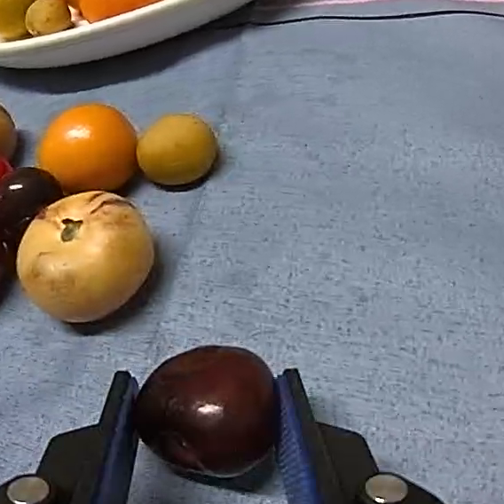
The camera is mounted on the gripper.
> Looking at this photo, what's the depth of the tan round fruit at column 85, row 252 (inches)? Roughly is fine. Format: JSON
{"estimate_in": 6}
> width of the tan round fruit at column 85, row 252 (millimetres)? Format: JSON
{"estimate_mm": 40}
